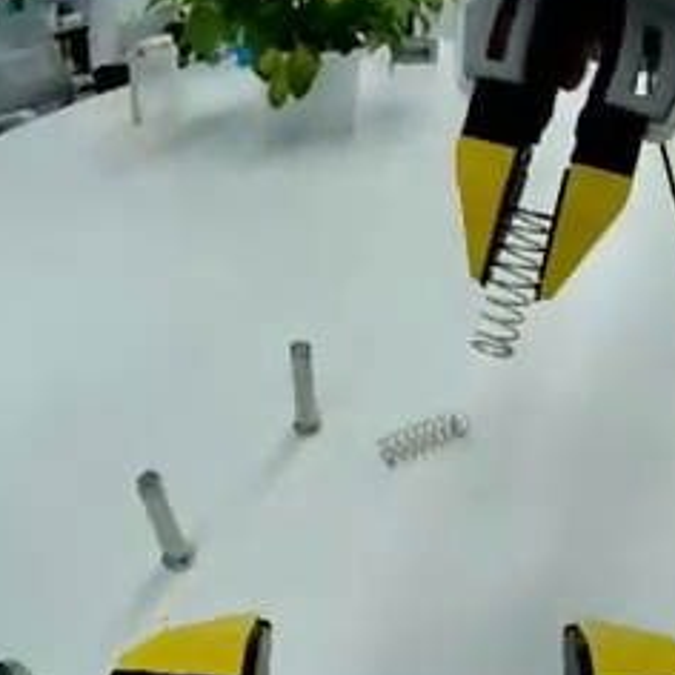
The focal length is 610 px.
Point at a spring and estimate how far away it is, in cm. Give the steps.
Pixel: (521, 250)
Edge pixels: (495, 358), (531, 211)
Apparent size = sqrt((531 - 495)^2 + (358 - 211)^2) = 151 px
Physical size: about 5.3 cm
Depth = focal length * physical size / apparent size = 610 * 5.3 / 151 = 21.4 cm
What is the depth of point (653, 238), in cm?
59.2
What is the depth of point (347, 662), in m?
0.228
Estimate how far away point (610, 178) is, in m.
0.178
